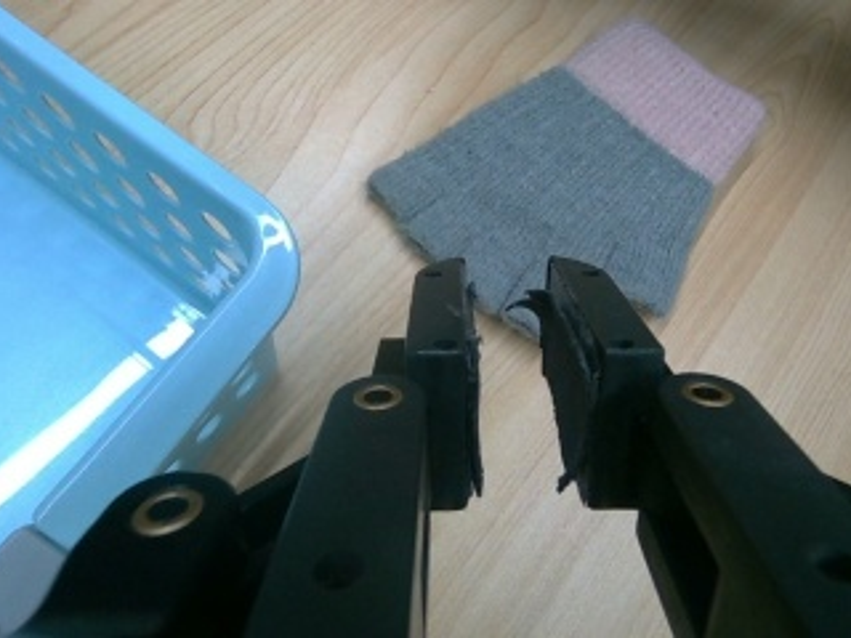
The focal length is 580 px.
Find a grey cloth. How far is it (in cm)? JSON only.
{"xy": [541, 182], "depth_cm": 23.1}
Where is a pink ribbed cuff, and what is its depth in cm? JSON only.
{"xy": [698, 112], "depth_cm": 26.5}
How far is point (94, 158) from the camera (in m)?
0.137
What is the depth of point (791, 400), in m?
0.219
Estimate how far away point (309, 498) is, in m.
0.060
